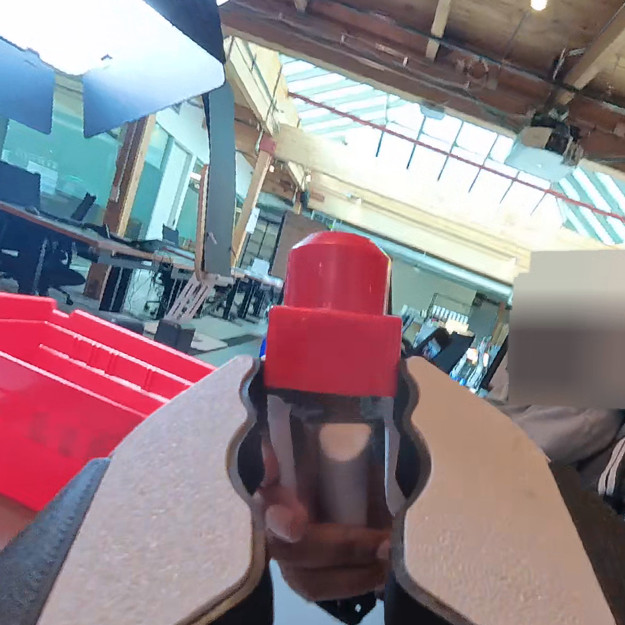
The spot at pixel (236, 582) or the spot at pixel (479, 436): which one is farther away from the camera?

the spot at pixel (479, 436)

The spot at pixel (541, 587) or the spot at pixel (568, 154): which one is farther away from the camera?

the spot at pixel (568, 154)

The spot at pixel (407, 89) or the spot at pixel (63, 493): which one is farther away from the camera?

the spot at pixel (407, 89)

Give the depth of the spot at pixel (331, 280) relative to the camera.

0.130 m

